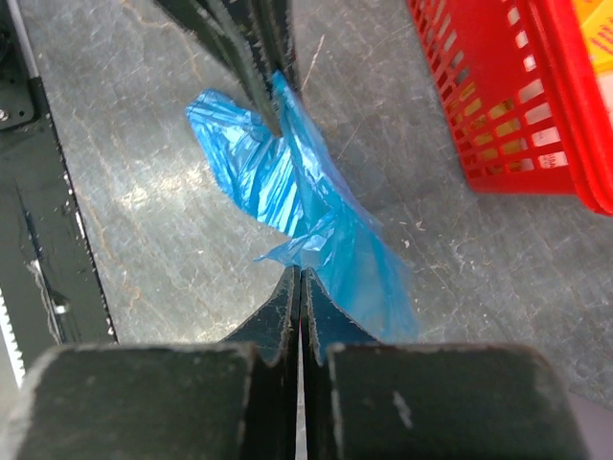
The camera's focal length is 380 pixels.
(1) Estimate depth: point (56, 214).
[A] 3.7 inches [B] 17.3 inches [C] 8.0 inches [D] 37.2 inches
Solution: [B]
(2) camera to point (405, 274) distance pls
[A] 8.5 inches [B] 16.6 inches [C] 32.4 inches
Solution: [B]
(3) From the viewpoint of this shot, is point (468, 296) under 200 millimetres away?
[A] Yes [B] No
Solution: [B]
